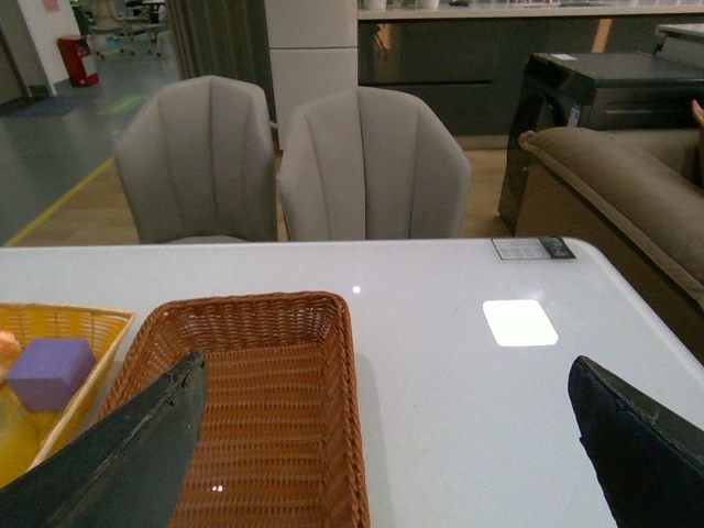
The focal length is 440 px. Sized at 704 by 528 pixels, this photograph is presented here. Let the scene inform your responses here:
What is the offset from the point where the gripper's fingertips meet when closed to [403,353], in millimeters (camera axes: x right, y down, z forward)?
(60, 89, 482)

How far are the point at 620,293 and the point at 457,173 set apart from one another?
1.542 feet

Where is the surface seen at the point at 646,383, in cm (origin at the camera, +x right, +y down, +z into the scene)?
(37.6, 14.6, 55.5)

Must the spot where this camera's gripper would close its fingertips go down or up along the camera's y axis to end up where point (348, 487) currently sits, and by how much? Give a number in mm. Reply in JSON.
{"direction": "down", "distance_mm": 162}

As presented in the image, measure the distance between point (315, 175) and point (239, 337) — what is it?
0.574 m

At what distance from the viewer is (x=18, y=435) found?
0.461 metres

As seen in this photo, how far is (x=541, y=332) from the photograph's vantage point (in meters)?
0.635

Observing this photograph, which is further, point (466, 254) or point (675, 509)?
point (466, 254)

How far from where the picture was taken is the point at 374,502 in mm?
409

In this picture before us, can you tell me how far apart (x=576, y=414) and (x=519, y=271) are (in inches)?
28.42

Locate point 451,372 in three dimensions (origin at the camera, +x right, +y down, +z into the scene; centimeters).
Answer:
(12.6, 13.1, 55.8)

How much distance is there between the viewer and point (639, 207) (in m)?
1.109

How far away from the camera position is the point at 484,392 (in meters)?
0.533

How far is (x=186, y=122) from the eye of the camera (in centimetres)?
122.6

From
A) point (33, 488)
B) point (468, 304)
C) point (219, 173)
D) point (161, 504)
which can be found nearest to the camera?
point (33, 488)

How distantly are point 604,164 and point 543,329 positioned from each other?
0.863 meters

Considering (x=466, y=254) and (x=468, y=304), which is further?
(x=466, y=254)

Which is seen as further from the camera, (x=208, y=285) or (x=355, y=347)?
(x=208, y=285)

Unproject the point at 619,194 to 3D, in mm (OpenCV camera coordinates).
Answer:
(723, -203, 1174)

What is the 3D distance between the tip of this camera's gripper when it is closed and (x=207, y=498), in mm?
383

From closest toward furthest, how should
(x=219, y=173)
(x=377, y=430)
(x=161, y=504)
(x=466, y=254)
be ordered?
(x=161, y=504)
(x=377, y=430)
(x=466, y=254)
(x=219, y=173)

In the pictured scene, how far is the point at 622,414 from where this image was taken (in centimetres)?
8.2

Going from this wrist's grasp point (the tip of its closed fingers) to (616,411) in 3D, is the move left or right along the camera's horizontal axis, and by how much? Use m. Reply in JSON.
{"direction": "right", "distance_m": 0.043}

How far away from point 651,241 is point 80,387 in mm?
1185

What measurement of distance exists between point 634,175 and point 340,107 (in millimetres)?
815

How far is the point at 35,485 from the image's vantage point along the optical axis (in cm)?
6.1

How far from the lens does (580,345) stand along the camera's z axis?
614 mm
